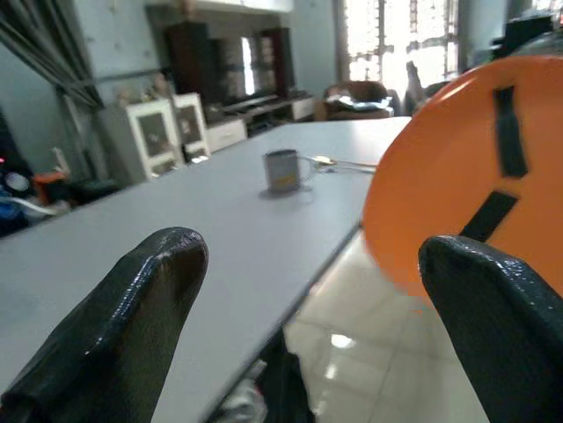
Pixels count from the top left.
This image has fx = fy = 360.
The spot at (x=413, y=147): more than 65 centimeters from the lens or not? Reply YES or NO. NO
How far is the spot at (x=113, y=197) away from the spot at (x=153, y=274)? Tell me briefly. Best guess: 93.5 centimeters.
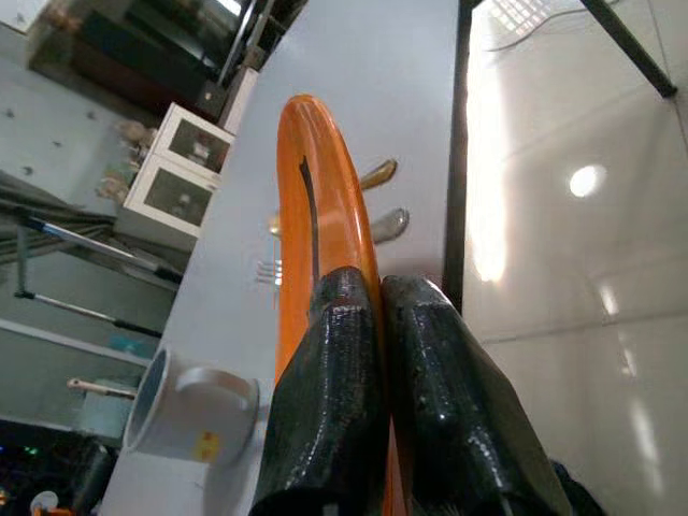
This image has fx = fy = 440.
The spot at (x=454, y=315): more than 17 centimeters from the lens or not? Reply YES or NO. NO
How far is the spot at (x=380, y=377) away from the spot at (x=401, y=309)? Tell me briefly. Best guess: 1.5 centimeters.
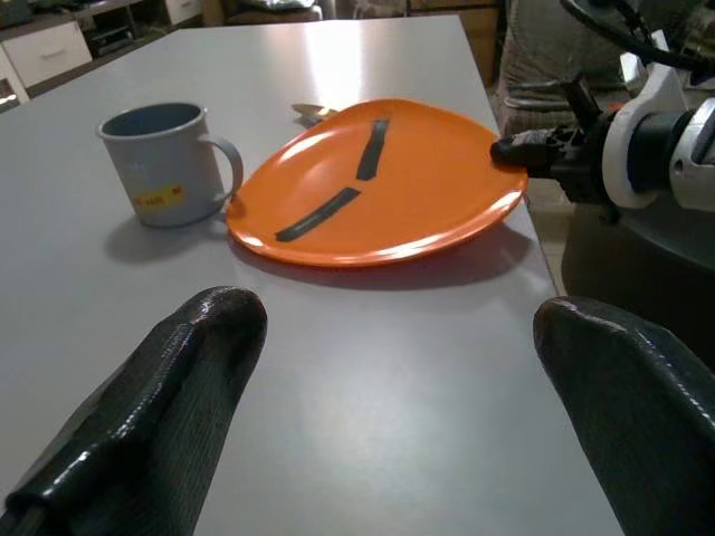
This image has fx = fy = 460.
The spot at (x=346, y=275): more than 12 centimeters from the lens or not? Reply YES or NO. YES
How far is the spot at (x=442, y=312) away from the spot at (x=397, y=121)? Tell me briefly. Best guess: 24.5 centimeters.
